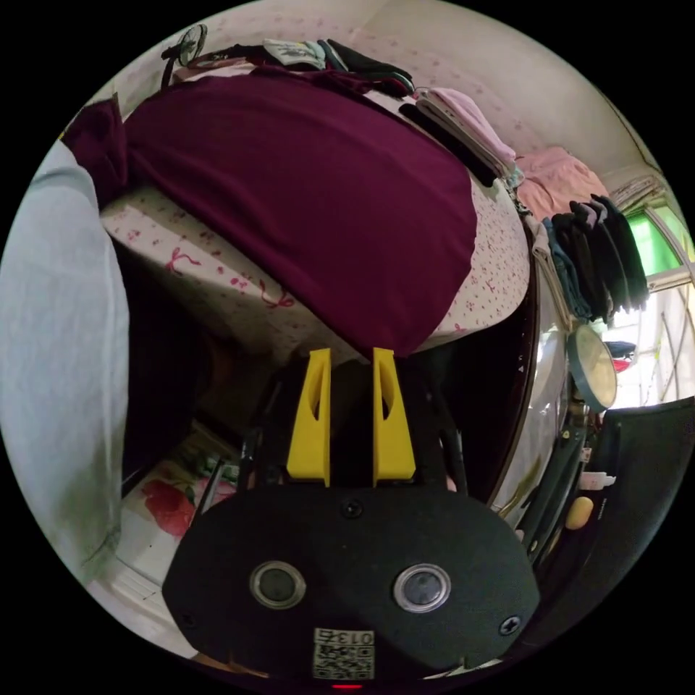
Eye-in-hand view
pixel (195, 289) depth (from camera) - 6.0 inches
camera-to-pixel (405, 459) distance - 2.5 inches
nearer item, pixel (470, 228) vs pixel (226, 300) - pixel (226, 300)
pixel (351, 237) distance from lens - 7.2 inches
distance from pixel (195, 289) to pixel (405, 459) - 8.2 inches
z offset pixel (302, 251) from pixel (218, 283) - 0.9 inches
